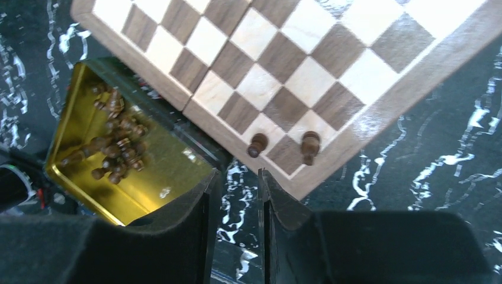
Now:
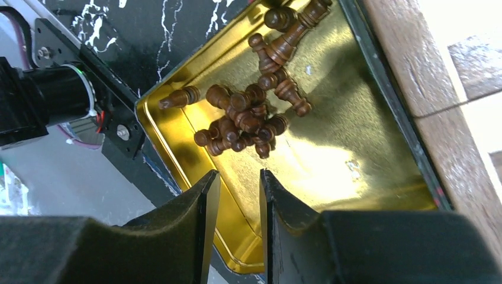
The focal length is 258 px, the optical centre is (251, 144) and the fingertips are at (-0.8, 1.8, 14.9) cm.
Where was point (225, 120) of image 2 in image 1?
[107, 157]
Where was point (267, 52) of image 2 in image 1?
[106, 108]
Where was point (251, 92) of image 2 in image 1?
[112, 133]
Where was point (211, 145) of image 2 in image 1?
[110, 178]
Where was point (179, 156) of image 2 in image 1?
[96, 195]
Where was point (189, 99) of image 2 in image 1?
[84, 154]
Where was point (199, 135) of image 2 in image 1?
[95, 173]
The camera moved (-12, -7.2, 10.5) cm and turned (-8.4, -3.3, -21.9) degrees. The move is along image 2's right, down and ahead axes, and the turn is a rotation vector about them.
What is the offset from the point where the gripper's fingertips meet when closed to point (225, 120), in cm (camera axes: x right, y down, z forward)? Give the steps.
Same point in image 1: (107, 157)
Lens distortion: small
Without the rotation = (107, 157) rotated by (8.4, 3.3, 21.9) degrees = (136, 69)
Parallax in x = 136 − 225 = -89 px
Pixels from centre = 136 − 251 = -115 px
Depth = (focal length × move right − pixels from centre × move ahead) ÷ parallax = (258 × (-12) − (-115) × 10.5) ÷ (-89) = (-3096 − (-1207.5)) ÷ (-89) = -1888.5 ÷ (-89) = 21.2 cm
Right of the camera = (x − centre x) × depth ÷ focal length = (225 − 251) × 21.2 ÷ 258 = -2.1 cm
Down from the camera = (y − centre y) × depth ÷ focal length = (120 − 144) × 21.2 ÷ 258 = -2.0 cm
Offset = (right, down, depth) − fingertips = (-2.1, -2.0, 21.2) − (-0.8, 1.8, 14.9) = (-1.3, -3.8, 6.3) cm
Would closing now pinch that exact spot? no
